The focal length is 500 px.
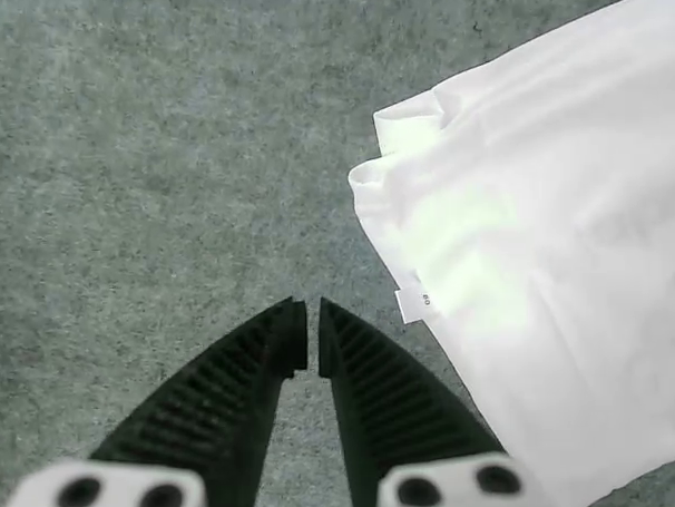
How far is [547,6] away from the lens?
19.4cm

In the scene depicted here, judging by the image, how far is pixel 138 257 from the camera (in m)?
0.225

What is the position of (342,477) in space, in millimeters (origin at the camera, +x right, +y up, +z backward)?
(3, -113, -258)

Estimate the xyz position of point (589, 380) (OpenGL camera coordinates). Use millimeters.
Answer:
(103, -52, -209)

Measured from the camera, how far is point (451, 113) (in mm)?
197

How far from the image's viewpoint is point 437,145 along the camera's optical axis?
0.198m

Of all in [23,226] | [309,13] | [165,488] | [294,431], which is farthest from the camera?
[294,431]

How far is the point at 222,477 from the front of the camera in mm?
79

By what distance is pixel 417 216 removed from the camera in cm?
20.4

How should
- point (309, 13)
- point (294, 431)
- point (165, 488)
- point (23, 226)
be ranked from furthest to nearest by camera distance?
point (294, 431) > point (23, 226) > point (309, 13) > point (165, 488)

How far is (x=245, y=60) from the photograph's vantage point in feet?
0.661

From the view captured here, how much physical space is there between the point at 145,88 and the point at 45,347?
13.1cm

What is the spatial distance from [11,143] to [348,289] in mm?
156

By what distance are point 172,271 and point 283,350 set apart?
0.401 feet

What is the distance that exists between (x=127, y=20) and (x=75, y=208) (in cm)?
8.1

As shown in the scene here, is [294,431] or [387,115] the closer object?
[387,115]

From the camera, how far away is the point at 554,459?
209 mm

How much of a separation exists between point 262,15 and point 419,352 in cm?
16.0

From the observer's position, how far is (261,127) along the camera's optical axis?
20.9 centimetres

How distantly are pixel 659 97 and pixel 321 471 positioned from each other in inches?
8.78

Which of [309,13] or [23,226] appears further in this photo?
[23,226]

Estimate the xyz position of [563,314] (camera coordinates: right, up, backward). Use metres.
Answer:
(0.091, -0.025, -0.206)

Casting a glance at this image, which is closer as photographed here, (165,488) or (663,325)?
(165,488)
